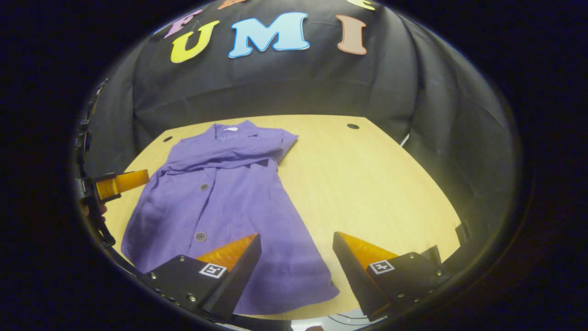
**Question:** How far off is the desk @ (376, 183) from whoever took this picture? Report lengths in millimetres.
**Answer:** 299 millimetres.

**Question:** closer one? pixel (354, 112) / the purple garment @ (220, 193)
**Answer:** The purple garment @ (220, 193).

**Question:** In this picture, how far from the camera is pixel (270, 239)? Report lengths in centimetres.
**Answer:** 19.7 centimetres.

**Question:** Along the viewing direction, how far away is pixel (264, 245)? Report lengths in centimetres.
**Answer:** 18.9 centimetres.

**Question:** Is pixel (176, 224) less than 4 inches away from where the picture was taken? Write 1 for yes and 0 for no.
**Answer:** 0

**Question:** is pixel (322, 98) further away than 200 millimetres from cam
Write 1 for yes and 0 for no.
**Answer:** 1

